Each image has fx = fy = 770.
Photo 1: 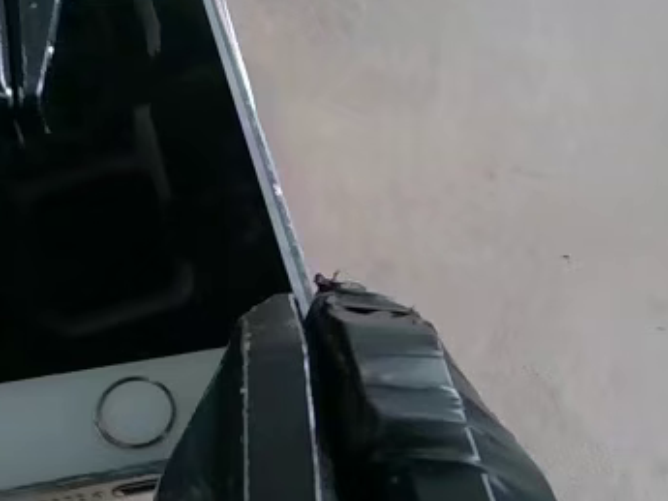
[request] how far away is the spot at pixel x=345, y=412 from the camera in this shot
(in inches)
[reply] The distance between the lens and the spot at pixel x=345, y=412 is 2.7 inches.
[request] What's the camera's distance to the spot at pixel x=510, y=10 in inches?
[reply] The estimated depth of the spot at pixel x=510, y=10 from the camera is 7.5 inches.
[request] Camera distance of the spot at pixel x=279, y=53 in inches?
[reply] The distance between the lens and the spot at pixel x=279, y=53 is 6.6 inches.
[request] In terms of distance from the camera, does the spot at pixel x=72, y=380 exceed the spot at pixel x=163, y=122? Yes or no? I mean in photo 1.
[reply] no
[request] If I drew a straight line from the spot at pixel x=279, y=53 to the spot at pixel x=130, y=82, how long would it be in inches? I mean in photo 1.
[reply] The direct distance between the spot at pixel x=279, y=53 and the spot at pixel x=130, y=82 works out to 1.6 inches.
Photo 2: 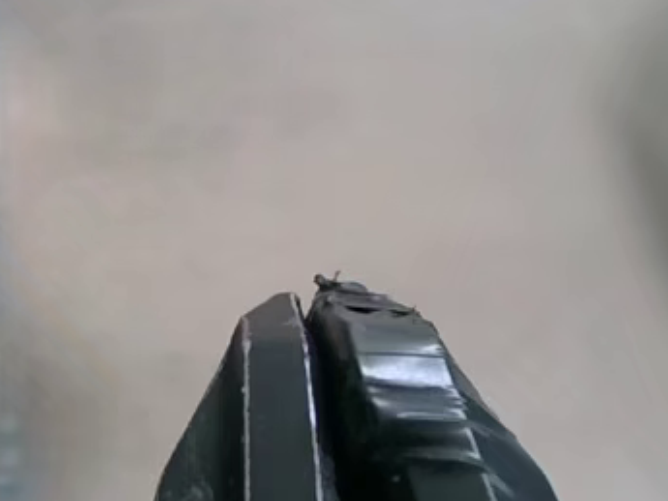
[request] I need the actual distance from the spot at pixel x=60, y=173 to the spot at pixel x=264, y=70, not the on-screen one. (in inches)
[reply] Straight-line distance, the spot at pixel x=60, y=173 to the spot at pixel x=264, y=70: 2.0 inches.
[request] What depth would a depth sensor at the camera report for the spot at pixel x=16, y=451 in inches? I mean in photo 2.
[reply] The spot at pixel x=16, y=451 lies at roughly 4.2 inches from the camera.
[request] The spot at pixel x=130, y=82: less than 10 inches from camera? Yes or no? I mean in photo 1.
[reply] yes
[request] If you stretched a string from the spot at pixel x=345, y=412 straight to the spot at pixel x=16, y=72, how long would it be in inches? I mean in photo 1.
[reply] The direct distance between the spot at pixel x=345, y=412 and the spot at pixel x=16, y=72 works out to 3.2 inches.
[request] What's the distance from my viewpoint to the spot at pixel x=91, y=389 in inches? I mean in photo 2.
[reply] The z-distance from the camera to the spot at pixel x=91, y=389 is 4.6 inches.
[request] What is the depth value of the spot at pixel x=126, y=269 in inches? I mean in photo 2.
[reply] The camera sees the spot at pixel x=126, y=269 at a depth of 5.2 inches.
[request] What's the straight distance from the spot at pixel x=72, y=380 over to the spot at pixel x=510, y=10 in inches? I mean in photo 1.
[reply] Measured in 3D, the distance from the spot at pixel x=72, y=380 to the spot at pixel x=510, y=10 is 5.5 inches.
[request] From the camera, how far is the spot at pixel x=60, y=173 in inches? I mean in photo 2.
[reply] As far as I can tell, the spot at pixel x=60, y=173 is 5.4 inches from the camera.
